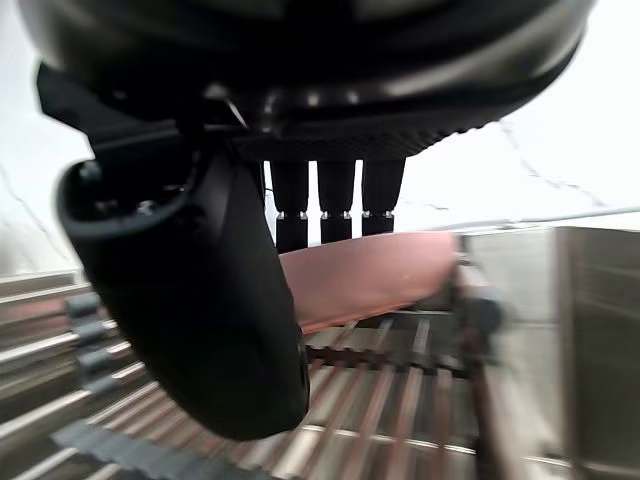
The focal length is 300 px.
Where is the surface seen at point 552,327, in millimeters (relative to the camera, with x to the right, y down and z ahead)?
(166, 59, 218)

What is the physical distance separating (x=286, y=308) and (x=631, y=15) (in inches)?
19.43

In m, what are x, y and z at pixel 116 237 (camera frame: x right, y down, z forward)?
(-0.031, -0.001, 0.046)

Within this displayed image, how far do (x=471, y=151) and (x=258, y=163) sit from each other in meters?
0.386

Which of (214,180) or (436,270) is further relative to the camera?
(436,270)

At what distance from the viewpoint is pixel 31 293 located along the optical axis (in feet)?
1.589

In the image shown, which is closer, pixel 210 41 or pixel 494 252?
pixel 210 41

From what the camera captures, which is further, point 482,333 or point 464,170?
point 464,170

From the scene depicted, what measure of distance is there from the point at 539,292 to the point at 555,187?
0.199 m

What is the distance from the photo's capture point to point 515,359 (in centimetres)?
23.0

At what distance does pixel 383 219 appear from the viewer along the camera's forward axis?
0.148 metres

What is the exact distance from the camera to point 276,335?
6.4 centimetres

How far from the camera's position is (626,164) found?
0.323m

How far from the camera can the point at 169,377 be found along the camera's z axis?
0.060 metres

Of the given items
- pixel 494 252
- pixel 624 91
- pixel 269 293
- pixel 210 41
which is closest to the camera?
pixel 210 41

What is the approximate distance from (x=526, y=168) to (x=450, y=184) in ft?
0.279

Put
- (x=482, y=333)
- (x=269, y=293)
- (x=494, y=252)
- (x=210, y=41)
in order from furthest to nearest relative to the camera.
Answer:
(x=494, y=252), (x=482, y=333), (x=269, y=293), (x=210, y=41)

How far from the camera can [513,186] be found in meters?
0.367

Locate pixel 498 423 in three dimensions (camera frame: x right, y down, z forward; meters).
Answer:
(0.059, 0.060, 0.102)

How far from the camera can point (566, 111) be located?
1.116 feet

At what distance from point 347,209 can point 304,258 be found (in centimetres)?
4.6

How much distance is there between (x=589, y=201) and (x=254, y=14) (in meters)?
0.430

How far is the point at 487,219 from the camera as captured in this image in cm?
38.0
